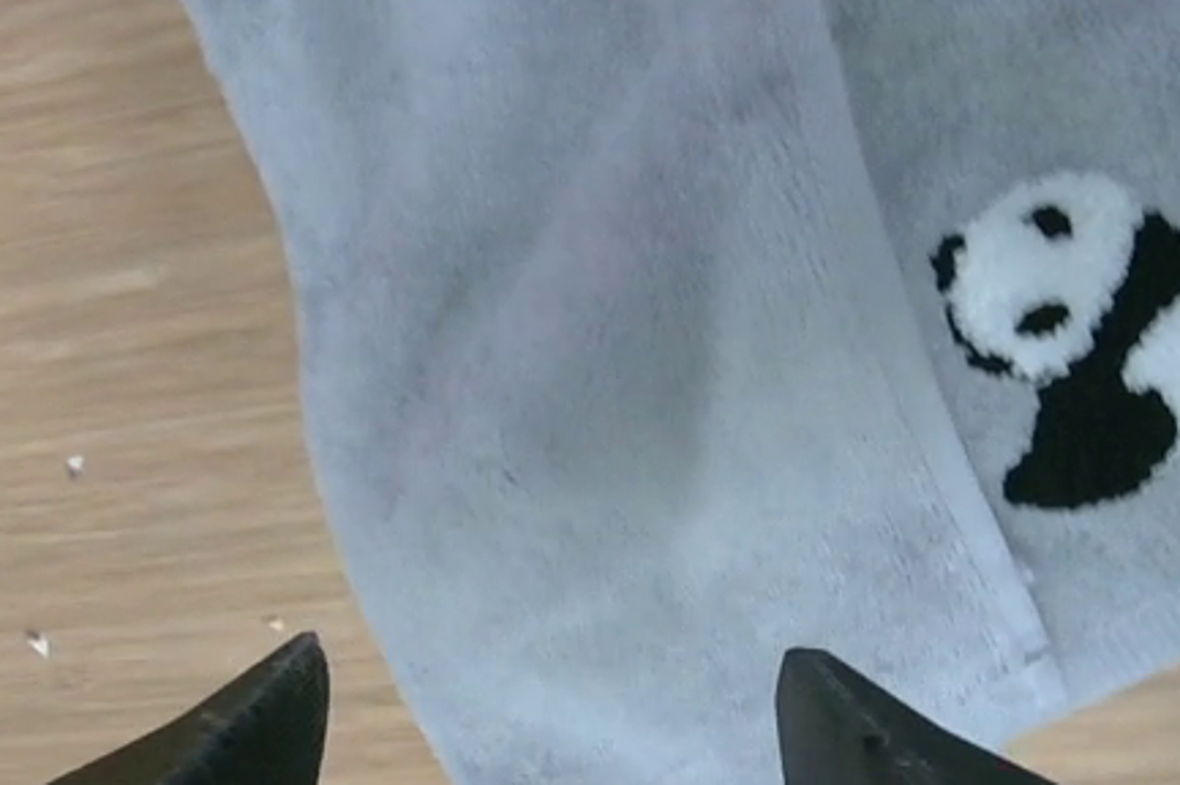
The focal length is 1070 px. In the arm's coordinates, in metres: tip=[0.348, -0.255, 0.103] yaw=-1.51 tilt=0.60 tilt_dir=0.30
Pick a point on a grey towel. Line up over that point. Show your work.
Grey towel: at (876, 271)
Spot straight below the gripper: (629, 503)
Offset right in the picture ≈ 0.048 m
Offset up in the picture ≈ 0.050 m
Picture right, in the arm's axes = (cos(yaw), sin(yaw)) = (cos(-1.51), sin(-1.51)) = (0.061, -0.998)
Picture up, in the arm's axes = (-sin(yaw), cos(yaw)) = (0.998, 0.061)
Move = offset right * picture right + offset up * picture up = 0.048 * (0.061, -0.998) + 0.050 * (0.998, 0.061) = (0.053, -0.045) m
Target = tip + move = (0.348, -0.255) + (0.053, -0.045) = (0.401, -0.300) m
Distance to move = sqrt(0.053^2 + (-0.045)^2) = 0.070 m
Lined up before the move (within 0.02 m)? 0.070 >= 0.02, so no
